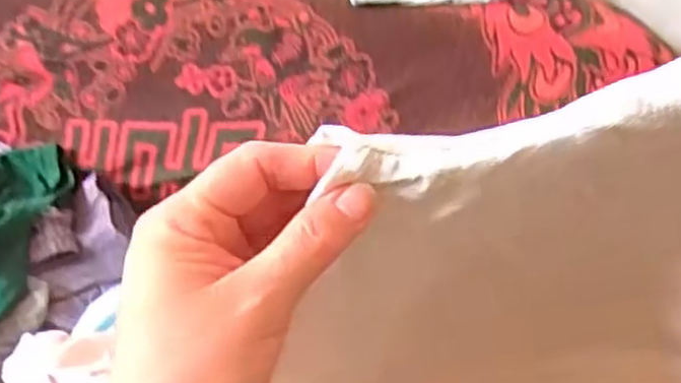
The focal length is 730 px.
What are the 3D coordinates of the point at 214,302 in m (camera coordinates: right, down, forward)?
(-0.040, 0.036, 0.236)

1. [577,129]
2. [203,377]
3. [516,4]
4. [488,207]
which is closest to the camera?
[203,377]

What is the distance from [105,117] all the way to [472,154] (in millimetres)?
816

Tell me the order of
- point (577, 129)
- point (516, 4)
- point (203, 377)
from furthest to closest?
point (516, 4), point (577, 129), point (203, 377)

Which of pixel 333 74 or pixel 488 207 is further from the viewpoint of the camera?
pixel 333 74

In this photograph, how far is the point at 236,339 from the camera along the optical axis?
237 millimetres

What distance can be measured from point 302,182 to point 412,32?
68.8cm

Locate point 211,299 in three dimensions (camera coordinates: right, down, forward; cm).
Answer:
(-4.1, 3.5, 23.6)

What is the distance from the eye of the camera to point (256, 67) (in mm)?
952

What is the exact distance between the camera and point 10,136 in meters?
1.024

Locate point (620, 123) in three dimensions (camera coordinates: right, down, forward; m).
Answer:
(0.099, -0.024, 0.252)

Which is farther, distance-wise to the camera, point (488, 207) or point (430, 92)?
point (430, 92)

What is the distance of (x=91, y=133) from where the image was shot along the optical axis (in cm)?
100.8

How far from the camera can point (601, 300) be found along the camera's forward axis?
36.8 cm

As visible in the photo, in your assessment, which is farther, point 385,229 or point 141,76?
point 141,76

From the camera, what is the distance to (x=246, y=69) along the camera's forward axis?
37.68 inches

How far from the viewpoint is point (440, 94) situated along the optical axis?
36.91 inches

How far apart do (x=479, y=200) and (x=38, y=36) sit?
838 mm

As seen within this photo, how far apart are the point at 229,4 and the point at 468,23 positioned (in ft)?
0.951

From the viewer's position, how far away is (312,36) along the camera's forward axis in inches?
36.85

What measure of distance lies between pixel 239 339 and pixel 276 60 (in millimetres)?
740

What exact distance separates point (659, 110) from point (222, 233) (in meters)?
0.157

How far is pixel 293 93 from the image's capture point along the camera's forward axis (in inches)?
37.75
